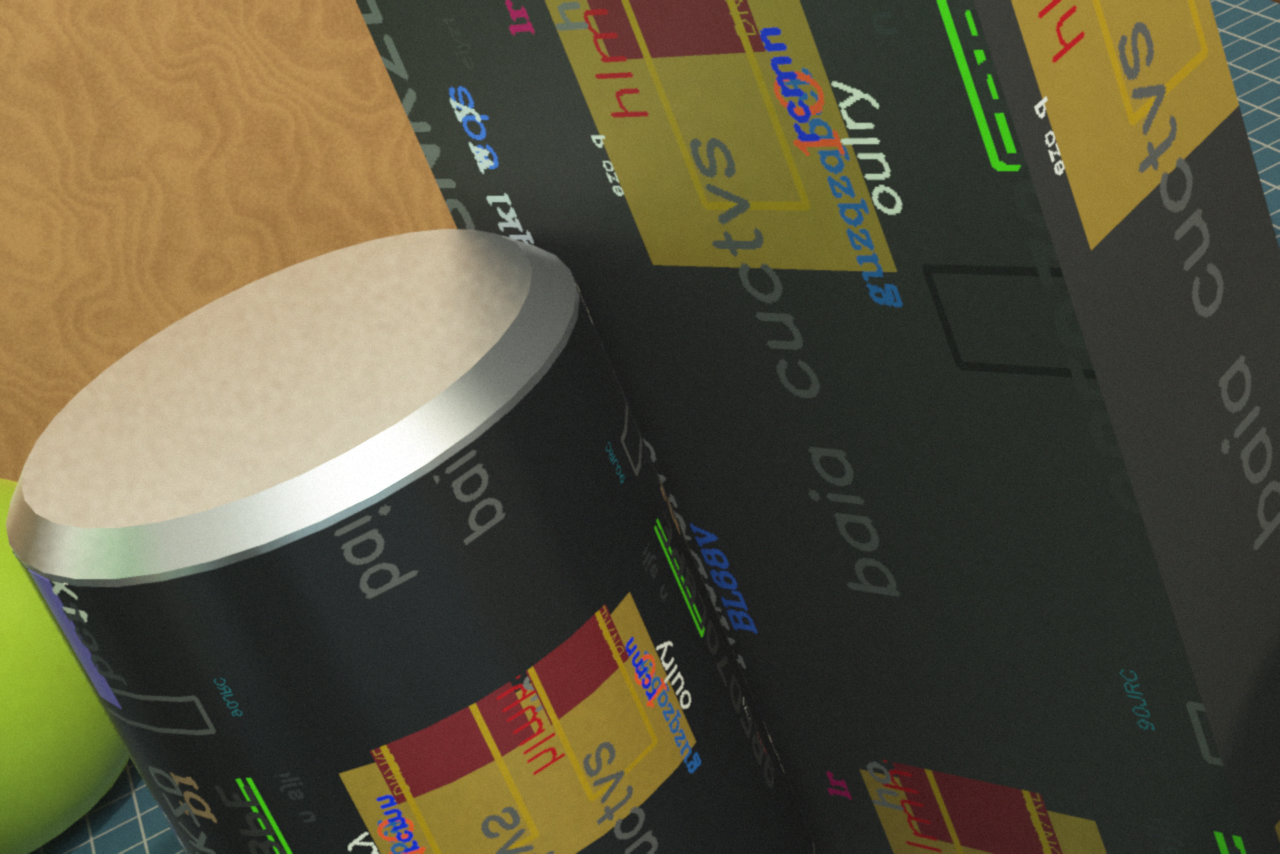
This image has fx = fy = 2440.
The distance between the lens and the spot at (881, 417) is 285 mm.
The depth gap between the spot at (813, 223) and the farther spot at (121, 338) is 630 mm.
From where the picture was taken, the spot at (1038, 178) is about 249 mm away.
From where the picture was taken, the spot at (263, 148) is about 895 mm away.
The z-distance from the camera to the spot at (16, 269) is 883 mm.
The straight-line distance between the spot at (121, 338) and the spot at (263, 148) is 88 mm.
